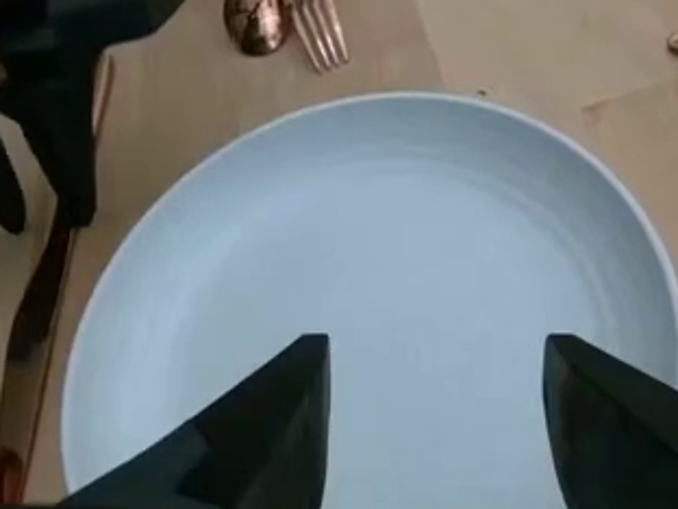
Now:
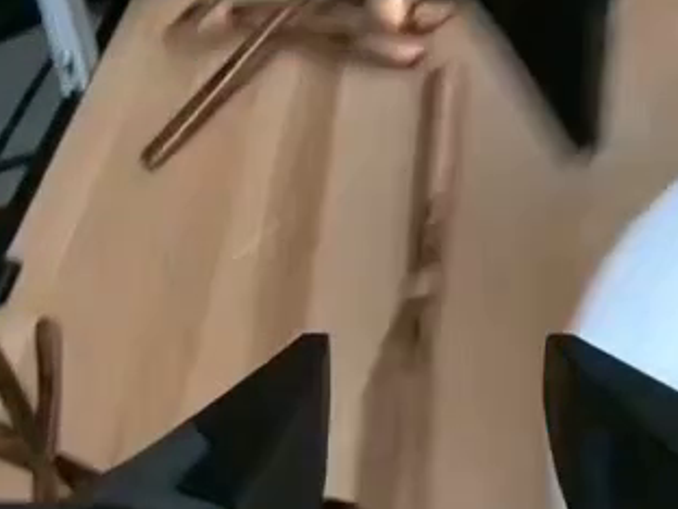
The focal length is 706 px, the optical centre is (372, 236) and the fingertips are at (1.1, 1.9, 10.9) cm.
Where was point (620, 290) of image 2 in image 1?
[130, 271]
